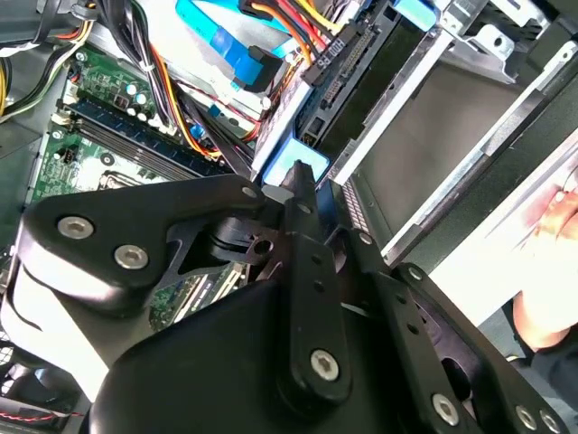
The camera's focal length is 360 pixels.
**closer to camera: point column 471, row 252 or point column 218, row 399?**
point column 218, row 399

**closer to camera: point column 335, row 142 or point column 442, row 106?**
point column 335, row 142

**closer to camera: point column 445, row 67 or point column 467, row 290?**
point column 445, row 67

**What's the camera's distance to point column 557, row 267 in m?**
0.343 m

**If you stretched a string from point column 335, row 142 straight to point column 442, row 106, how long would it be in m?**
0.114 m

